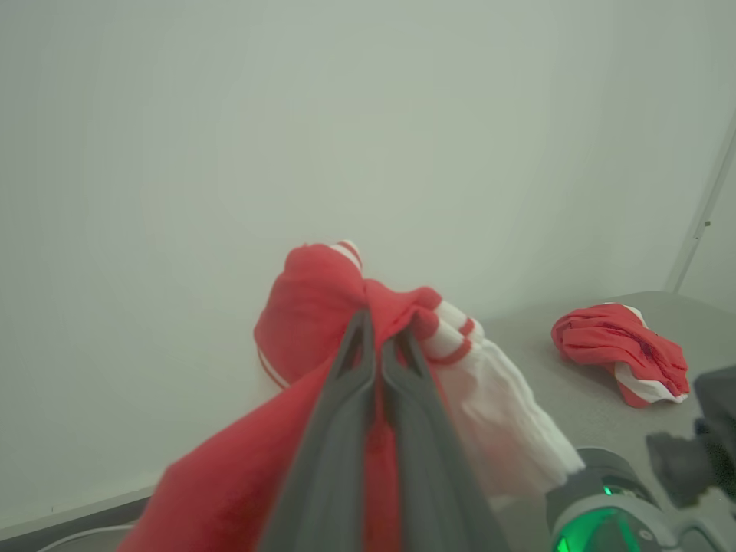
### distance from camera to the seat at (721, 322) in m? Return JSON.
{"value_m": 0.816}

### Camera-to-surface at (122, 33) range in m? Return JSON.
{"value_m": 0.382}

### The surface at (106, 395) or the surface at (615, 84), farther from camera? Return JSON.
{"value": "surface at (615, 84)"}

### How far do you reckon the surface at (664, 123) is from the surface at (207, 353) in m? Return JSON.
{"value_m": 1.300}

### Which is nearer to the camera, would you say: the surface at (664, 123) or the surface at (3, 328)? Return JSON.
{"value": "surface at (3, 328)"}

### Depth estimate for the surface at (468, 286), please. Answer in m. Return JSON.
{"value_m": 0.852}

